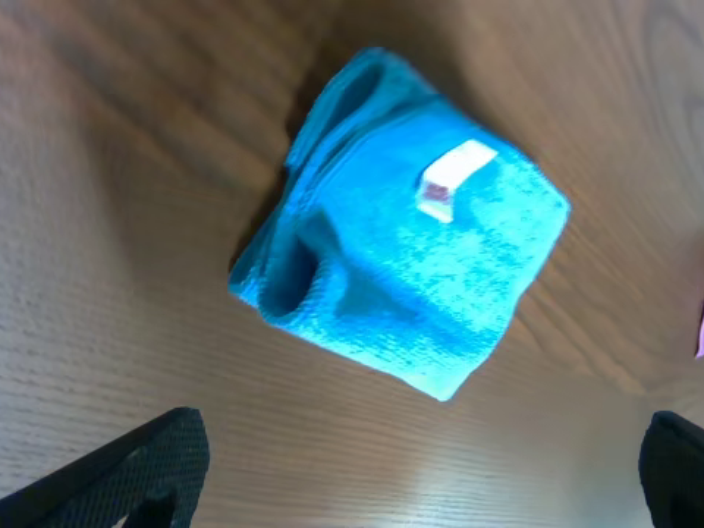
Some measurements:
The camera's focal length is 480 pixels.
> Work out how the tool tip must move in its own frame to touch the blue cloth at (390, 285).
Move 1.1 centimetres left, 2.4 centimetres down and 10.6 centimetres forward.
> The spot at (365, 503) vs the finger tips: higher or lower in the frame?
In the frame, the spot at (365, 503) appears lower than the finger tips.
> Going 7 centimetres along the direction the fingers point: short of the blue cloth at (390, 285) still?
Yes
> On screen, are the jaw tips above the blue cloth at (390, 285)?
No.
